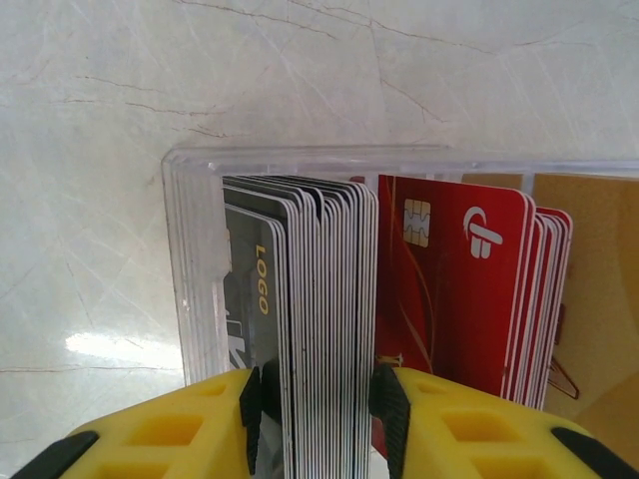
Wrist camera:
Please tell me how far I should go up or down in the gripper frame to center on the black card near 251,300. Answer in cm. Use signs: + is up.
2.0
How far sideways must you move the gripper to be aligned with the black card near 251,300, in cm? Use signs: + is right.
-1.6
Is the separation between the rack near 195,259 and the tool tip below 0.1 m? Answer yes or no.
yes
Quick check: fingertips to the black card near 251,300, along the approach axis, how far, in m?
0.007
